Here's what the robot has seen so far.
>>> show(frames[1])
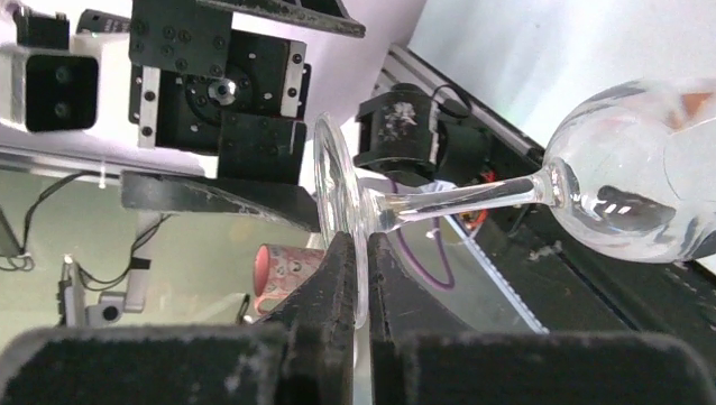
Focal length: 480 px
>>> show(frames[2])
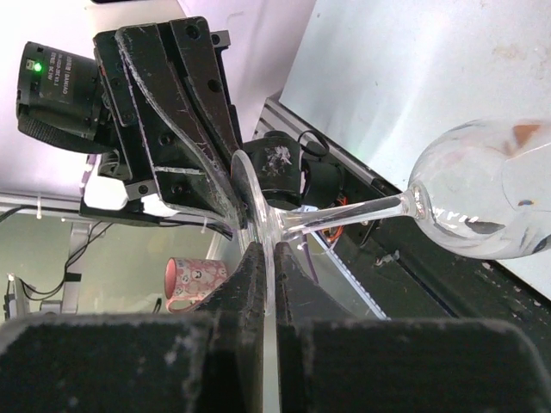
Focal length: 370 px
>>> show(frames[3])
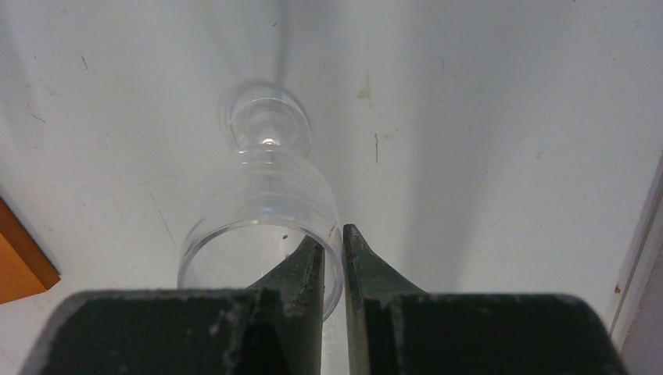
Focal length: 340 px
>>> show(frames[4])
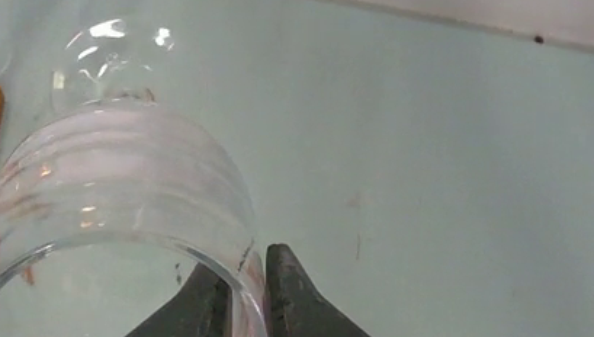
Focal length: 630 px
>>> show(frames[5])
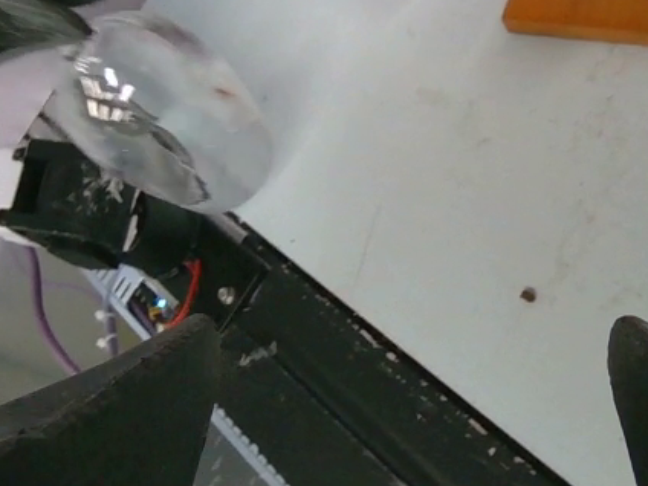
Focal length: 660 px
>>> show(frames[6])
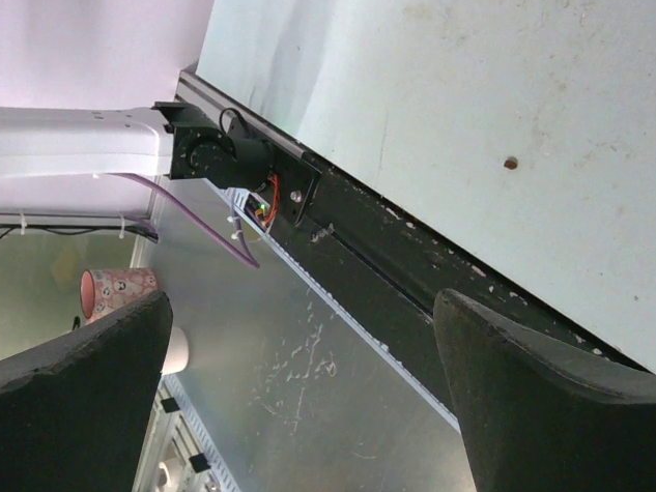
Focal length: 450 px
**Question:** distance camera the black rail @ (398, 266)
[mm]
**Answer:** 429

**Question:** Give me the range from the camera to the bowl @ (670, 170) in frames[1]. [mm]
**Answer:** 149

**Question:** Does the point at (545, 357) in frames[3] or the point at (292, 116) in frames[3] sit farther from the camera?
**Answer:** point at (292, 116) in frames[3]

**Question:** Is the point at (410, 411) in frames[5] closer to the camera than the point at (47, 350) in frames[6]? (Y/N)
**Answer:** N

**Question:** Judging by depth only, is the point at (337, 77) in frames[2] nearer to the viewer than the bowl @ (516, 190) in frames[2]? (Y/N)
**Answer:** N

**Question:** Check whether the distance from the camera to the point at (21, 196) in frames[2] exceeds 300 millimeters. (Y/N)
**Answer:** Y

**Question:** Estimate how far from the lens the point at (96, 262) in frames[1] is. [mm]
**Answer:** 794

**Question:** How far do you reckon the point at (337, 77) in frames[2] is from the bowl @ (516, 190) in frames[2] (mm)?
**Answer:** 451

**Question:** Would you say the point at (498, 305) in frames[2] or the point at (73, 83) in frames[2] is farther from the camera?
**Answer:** point at (498, 305) in frames[2]

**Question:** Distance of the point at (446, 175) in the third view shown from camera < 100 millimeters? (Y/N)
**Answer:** N

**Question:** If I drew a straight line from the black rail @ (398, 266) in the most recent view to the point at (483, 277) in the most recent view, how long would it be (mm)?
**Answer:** 84

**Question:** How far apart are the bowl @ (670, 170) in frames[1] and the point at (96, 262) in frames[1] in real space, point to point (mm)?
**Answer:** 840

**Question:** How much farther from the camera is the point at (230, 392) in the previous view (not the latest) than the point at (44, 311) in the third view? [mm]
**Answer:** 161

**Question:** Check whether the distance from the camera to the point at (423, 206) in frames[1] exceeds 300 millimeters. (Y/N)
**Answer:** N

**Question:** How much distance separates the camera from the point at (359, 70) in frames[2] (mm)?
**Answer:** 521

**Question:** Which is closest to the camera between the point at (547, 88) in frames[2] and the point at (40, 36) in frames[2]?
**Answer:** point at (547, 88) in frames[2]

